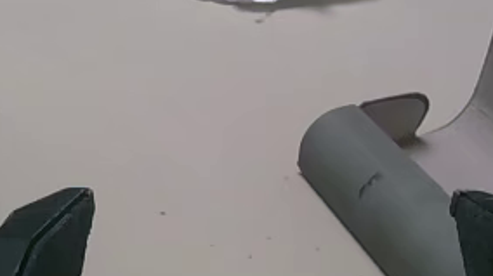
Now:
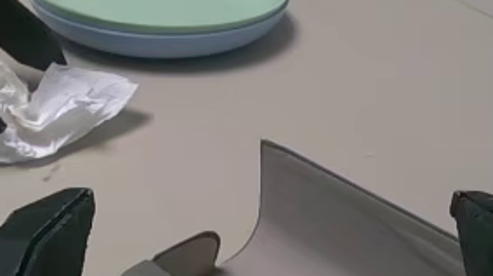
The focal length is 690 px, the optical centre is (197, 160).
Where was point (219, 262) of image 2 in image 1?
[421, 132]
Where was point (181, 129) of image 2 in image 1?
[402, 3]
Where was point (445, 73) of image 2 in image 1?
out of view
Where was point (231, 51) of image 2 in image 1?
out of view
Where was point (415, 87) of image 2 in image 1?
out of view
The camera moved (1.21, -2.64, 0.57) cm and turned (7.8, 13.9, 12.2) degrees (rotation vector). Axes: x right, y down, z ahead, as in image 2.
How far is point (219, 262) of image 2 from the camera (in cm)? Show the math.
Same point in image 1: (421, 132)
Lens distortion: small
Corrected for the turn = (421, 132) rotated by (-7.8, -13.9, -12.2) degrees = (247, 198)
Parallax in y = 198 - 262 = -64 px
Pixels from centre = 198 - 160 = 38 px
Depth = (focal length · move down - pixels from centre · move ahead) / parallax = (690 · (-2.64) - 38 · 0.57) / (-64) = (-1821.6 - 21.66) / (-64) = -1843.26 / (-64) = 28.8 cm
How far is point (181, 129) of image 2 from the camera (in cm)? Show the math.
Same point in image 1: (402, 3)
Lens distortion: small
Corrected for the turn = (402, 3) rotated by (-7.8, -13.9, -12.2) degrees = (202, 83)
Parallax in y = 83 - 129 = -46 px
Pixels from centre = 83 - 160 = -77 px
Depth = (focal length · move down - pixels from centre · move ahead) / parallax = (690 · (-2.64) - (-77) · 0.57) / (-46) = (-1821.6 - (-43.89)) / (-46) = -1777.71 / (-46) = 38.6 cm
